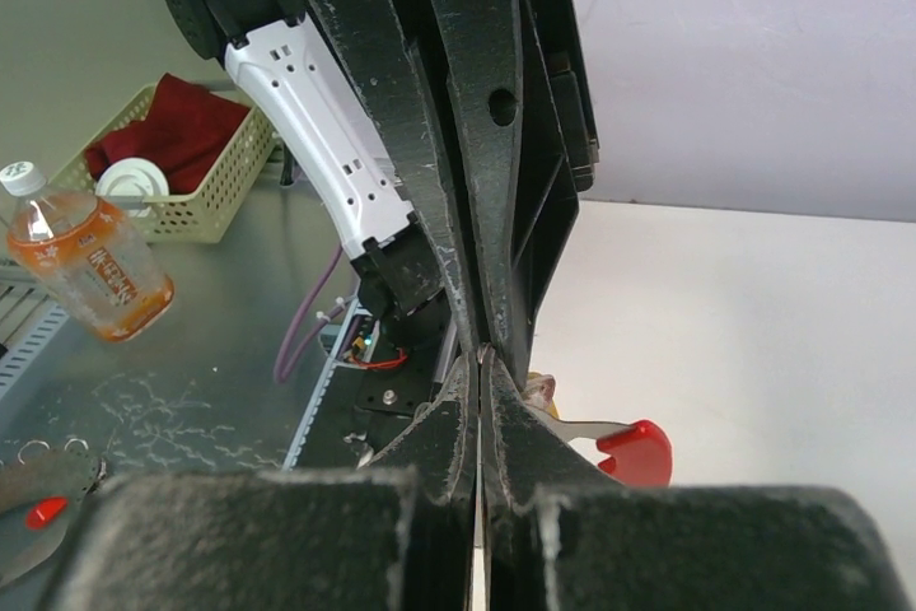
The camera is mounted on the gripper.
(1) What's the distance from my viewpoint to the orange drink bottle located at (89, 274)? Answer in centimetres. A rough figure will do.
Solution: The depth is 54cm.
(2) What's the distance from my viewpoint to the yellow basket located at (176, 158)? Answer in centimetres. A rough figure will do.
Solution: The depth is 76cm.
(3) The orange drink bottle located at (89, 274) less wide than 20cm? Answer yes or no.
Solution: Yes
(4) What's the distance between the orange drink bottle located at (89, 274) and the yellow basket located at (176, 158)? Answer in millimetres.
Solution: Just about 286mm.
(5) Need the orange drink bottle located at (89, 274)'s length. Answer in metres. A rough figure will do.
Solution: Looks like 0.20m.
